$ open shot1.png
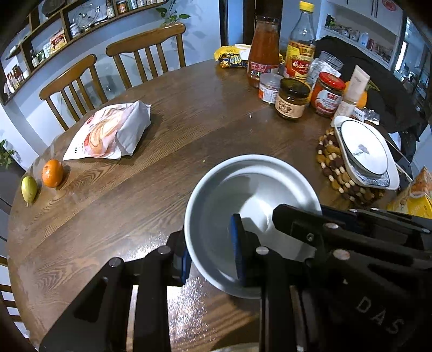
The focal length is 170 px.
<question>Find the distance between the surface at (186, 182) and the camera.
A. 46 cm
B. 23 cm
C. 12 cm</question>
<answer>B. 23 cm</answer>
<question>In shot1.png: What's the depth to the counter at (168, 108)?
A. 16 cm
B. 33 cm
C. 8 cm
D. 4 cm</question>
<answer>B. 33 cm</answer>
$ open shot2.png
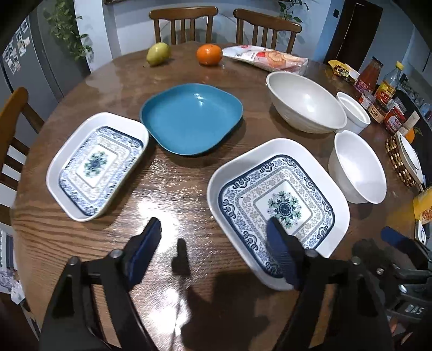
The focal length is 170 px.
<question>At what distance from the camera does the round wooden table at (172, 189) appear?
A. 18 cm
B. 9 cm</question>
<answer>A. 18 cm</answer>
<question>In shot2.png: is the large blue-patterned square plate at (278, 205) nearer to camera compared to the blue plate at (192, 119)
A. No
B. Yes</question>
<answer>B. Yes</answer>
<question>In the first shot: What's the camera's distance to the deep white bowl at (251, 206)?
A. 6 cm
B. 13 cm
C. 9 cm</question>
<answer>B. 13 cm</answer>
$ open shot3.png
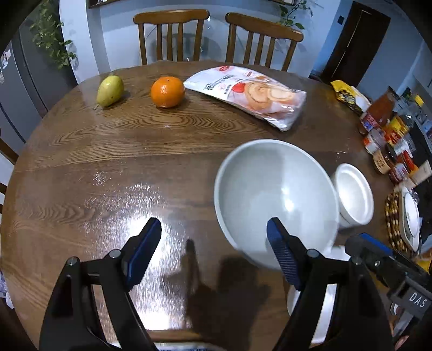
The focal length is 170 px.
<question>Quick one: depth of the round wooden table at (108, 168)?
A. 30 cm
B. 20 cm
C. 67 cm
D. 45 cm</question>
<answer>B. 20 cm</answer>
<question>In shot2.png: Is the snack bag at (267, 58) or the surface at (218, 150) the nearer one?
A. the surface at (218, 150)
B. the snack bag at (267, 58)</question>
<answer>A. the surface at (218, 150)</answer>
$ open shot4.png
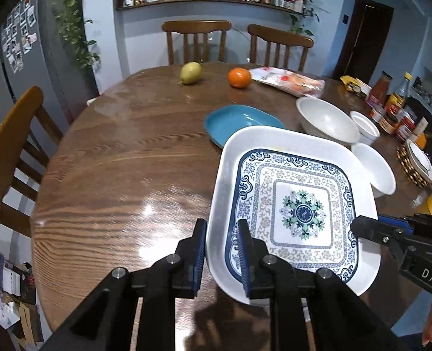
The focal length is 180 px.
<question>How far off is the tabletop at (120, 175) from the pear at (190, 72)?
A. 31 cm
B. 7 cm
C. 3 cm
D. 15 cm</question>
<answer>A. 31 cm</answer>
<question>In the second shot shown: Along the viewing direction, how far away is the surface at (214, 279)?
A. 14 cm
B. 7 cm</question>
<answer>A. 14 cm</answer>
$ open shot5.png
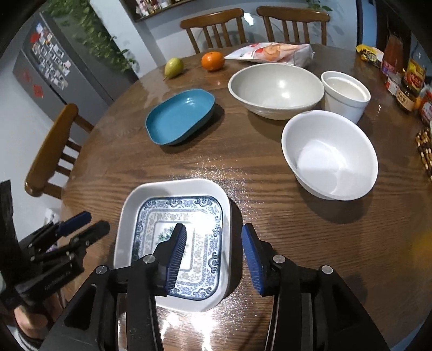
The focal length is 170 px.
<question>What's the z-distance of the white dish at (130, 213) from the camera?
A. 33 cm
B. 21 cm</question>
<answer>B. 21 cm</answer>
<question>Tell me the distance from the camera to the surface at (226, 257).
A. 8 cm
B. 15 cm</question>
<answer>B. 15 cm</answer>
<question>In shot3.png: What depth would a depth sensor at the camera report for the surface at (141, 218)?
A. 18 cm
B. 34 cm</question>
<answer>A. 18 cm</answer>
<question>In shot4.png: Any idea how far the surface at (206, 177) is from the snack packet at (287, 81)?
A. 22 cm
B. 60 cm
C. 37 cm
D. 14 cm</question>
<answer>C. 37 cm</answer>
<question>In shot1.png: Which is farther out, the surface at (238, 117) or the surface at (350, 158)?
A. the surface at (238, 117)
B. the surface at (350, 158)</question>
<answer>A. the surface at (238, 117)</answer>
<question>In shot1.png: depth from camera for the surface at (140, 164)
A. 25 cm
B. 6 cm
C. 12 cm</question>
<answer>A. 25 cm</answer>
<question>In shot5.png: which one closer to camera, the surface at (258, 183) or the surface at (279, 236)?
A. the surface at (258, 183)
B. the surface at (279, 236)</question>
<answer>B. the surface at (279, 236)</answer>
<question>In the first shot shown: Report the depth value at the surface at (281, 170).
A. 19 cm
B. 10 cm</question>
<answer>B. 10 cm</answer>
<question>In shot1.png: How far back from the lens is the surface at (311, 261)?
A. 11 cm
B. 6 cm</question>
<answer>B. 6 cm</answer>
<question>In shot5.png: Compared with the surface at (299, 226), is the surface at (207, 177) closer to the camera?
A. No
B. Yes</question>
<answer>A. No</answer>
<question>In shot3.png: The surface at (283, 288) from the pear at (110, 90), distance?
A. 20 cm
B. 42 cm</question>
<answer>B. 42 cm</answer>
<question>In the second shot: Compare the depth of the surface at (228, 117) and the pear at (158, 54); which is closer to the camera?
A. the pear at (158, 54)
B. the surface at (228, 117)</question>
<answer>B. the surface at (228, 117)</answer>
